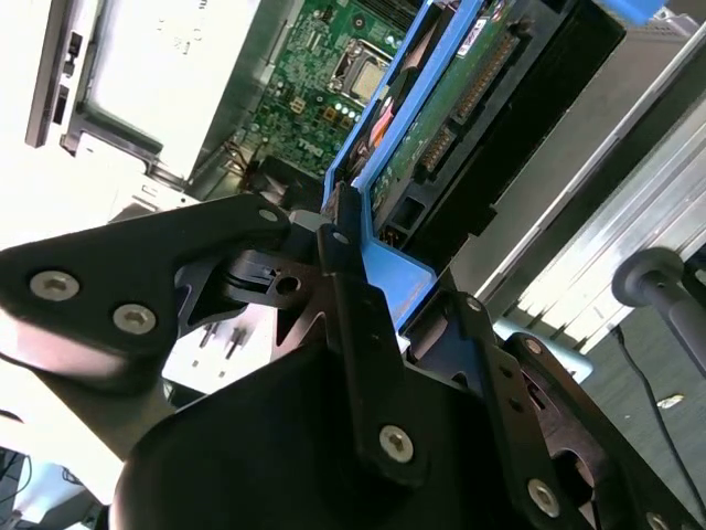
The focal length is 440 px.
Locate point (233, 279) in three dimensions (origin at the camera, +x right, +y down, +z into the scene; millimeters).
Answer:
(-28, 4, 105)

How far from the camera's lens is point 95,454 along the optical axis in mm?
63

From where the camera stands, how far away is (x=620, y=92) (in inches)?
12.24

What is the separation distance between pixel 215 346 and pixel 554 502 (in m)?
0.560

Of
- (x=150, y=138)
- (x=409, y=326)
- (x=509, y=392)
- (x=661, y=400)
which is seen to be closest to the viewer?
(x=509, y=392)

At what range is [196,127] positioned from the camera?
0.960 feet

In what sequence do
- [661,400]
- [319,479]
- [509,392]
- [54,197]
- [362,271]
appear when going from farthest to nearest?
[661,400], [54,197], [362,271], [509,392], [319,479]

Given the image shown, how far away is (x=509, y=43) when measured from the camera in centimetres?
11.4

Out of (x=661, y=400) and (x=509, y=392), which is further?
(x=661, y=400)

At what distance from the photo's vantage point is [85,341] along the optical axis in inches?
2.48

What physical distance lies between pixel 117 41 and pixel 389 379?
11.32 inches

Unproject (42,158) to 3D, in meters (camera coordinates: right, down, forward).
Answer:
(-0.210, -0.070, 0.294)

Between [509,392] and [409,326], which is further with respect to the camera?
[409,326]

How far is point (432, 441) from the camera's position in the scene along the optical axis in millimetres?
78

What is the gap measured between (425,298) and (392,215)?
2.8 cm

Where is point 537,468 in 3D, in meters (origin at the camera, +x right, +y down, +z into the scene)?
(0.032, 0.036, 0.075)

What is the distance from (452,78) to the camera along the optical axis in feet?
0.429

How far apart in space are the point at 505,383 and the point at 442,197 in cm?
6.1

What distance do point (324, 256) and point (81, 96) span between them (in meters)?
0.260

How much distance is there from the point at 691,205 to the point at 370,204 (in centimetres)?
50.1

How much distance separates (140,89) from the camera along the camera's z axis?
28.0 cm

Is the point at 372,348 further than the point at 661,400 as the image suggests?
No

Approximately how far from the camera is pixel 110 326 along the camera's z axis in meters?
0.066
